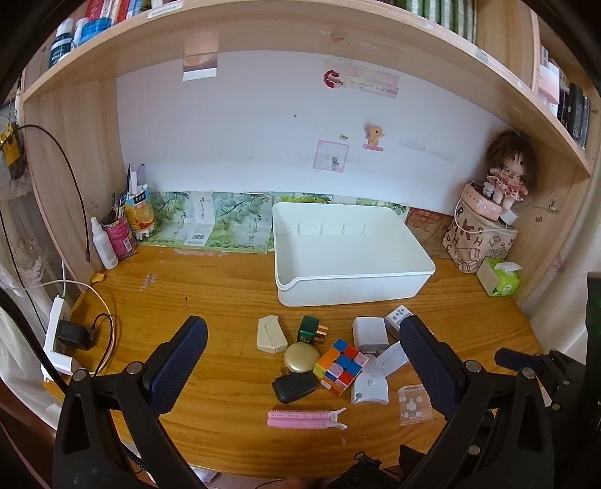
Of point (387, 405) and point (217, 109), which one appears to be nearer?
point (387, 405)

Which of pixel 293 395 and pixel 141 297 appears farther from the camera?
pixel 141 297

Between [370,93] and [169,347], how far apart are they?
53.3 centimetres

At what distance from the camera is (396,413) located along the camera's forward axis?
26.3 centimetres

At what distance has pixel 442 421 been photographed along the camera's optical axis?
0.243 metres

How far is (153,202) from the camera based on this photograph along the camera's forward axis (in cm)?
54.1

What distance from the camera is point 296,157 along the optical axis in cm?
49.1

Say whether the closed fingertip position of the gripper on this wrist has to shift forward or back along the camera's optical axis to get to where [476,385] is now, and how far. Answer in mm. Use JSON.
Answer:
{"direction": "back", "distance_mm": 81}

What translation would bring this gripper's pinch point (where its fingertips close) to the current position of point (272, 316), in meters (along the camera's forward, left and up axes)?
(0.232, 0.046, -0.071)

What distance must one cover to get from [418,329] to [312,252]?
45.4 cm

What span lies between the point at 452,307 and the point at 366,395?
0.315 m

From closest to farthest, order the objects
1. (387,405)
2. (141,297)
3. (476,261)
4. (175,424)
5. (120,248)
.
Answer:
(175,424)
(387,405)
(141,297)
(120,248)
(476,261)

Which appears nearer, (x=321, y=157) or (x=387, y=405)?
(x=387, y=405)

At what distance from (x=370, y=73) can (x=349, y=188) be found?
285 mm

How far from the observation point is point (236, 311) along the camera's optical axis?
1.290 ft

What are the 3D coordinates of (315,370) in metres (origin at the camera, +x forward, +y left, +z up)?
(0.290, -0.020, -0.165)

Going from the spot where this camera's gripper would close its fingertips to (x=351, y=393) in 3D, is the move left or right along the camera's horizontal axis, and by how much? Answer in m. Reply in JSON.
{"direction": "right", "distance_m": 0.074}

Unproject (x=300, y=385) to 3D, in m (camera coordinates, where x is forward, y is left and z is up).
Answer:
(0.276, 0.000, -0.181)

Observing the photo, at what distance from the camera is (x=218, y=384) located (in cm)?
28.4

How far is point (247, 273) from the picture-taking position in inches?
18.49

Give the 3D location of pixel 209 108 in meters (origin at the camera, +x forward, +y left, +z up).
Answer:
(0.406, 0.199, 0.313)

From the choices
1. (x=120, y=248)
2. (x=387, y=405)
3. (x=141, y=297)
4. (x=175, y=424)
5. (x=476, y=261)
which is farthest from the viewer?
(x=476, y=261)

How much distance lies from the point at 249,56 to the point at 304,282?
463 millimetres

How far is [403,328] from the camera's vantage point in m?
0.098

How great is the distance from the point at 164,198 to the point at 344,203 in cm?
48.2

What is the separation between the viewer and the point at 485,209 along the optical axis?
44.6 centimetres

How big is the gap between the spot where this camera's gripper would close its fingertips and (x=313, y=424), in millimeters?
216
